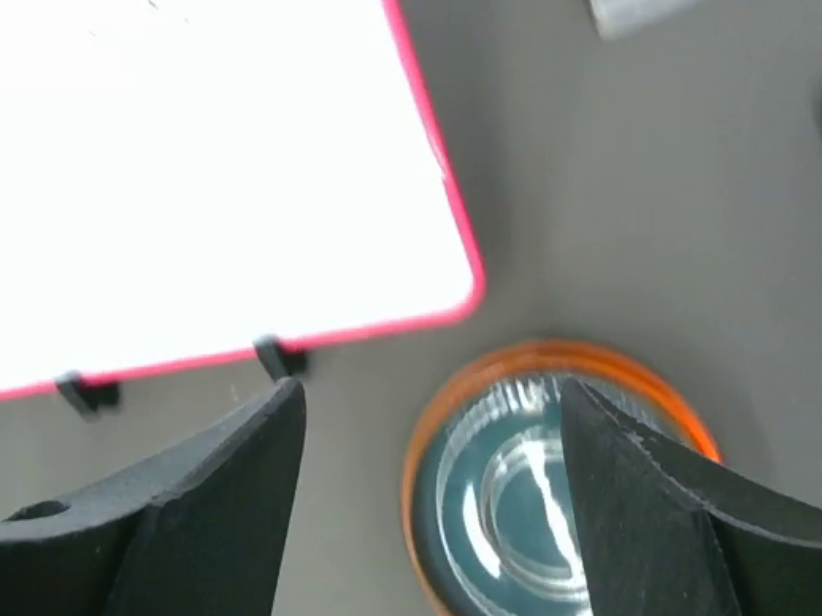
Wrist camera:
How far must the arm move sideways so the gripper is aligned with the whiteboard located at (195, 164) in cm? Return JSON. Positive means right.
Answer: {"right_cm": -11}
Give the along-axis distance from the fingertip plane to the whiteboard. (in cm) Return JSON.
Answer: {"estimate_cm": 15}
